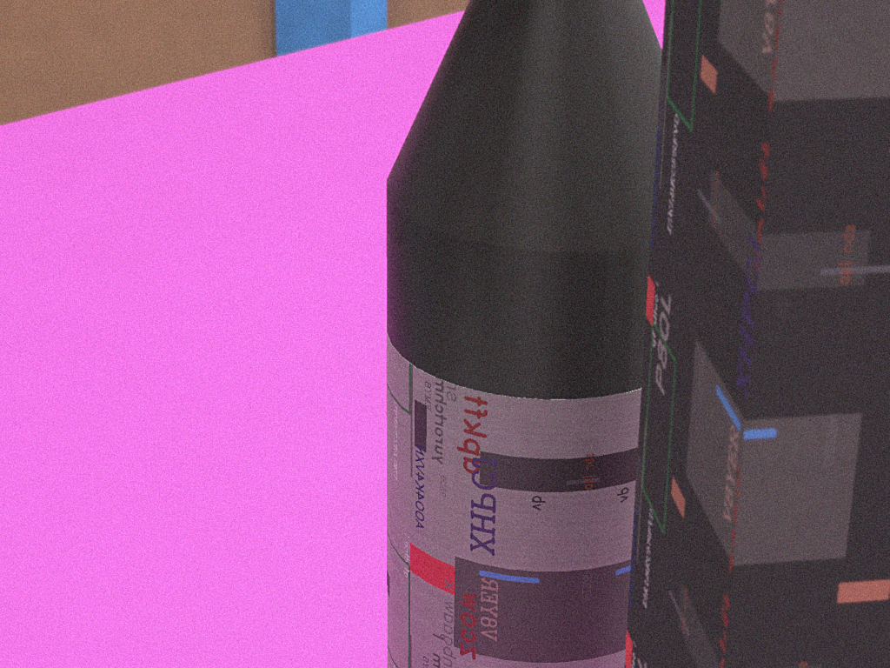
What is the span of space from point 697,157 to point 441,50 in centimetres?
89.0

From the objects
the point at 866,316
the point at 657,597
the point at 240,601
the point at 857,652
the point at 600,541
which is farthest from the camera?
the point at 240,601

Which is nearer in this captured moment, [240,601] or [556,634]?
[556,634]

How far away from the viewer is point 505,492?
1.451 ft

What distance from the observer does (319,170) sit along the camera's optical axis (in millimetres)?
979

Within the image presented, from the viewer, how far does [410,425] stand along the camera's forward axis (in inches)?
17.83

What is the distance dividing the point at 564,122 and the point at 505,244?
29 mm

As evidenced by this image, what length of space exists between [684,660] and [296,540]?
0.364 m

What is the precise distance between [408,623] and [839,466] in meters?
0.221

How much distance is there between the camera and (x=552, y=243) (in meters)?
0.415

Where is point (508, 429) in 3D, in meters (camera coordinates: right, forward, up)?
(0.014, 0.435, -0.021)

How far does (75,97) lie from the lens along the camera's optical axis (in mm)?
3006

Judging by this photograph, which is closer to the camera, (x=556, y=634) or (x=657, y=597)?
(x=657, y=597)

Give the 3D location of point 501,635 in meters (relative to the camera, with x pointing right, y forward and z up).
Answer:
(0.013, 0.459, -0.071)

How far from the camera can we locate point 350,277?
2.821ft

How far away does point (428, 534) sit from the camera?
45.9 cm

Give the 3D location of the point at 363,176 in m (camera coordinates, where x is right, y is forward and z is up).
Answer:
(-0.041, 0.972, 0.079)

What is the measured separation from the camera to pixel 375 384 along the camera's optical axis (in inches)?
30.17

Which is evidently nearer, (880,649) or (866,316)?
(866,316)

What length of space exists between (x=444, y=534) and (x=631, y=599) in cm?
11.7

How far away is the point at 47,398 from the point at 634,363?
376 mm

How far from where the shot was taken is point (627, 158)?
0.418 meters

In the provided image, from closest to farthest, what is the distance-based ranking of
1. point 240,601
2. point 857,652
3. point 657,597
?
point 857,652 → point 657,597 → point 240,601
